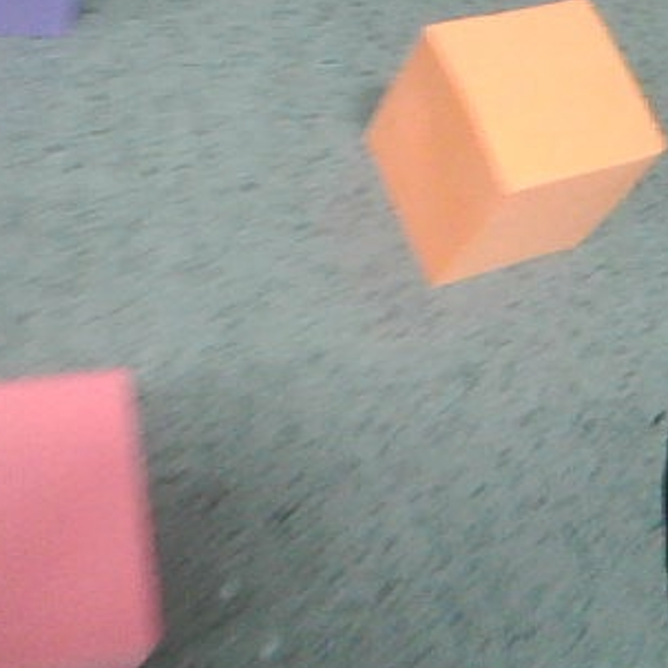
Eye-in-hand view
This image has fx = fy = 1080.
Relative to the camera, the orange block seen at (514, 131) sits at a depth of 0.32 metres.
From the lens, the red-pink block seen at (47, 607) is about 0.22 metres away.
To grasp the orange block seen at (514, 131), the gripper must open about 0.09 metres.
